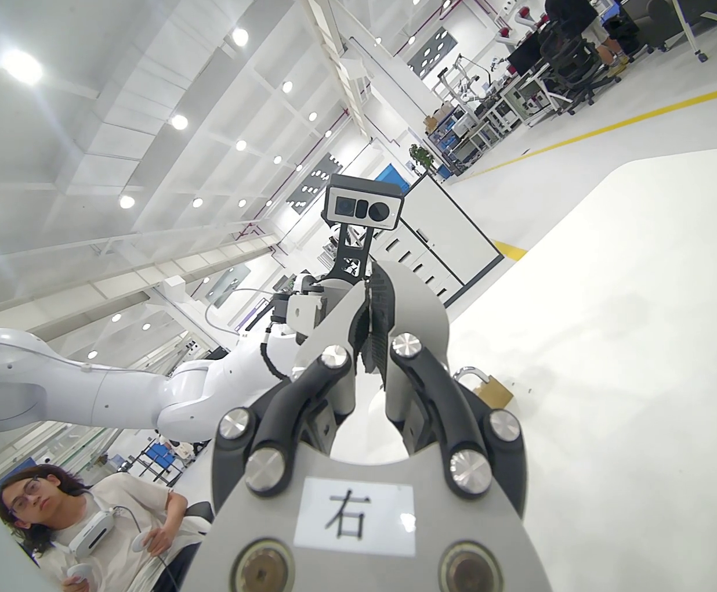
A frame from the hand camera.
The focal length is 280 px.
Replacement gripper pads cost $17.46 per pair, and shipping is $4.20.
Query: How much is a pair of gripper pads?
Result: A pair of gripper pads costs $17.46.
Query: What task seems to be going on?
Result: Remote-controlling a robot arm near a padlock
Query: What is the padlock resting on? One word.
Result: Table
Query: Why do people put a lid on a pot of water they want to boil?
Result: A lid traps heat, so the water boils faster.
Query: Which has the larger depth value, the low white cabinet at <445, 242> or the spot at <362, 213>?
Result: the low white cabinet at <445, 242>
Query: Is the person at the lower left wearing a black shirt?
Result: No, the person's shirt is a light colour.
